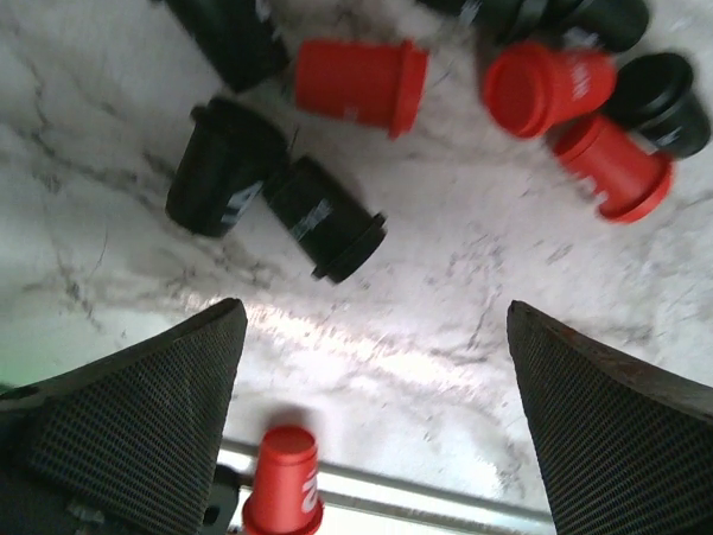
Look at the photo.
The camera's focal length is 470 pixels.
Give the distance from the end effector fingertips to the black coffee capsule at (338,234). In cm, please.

about 3.0 cm

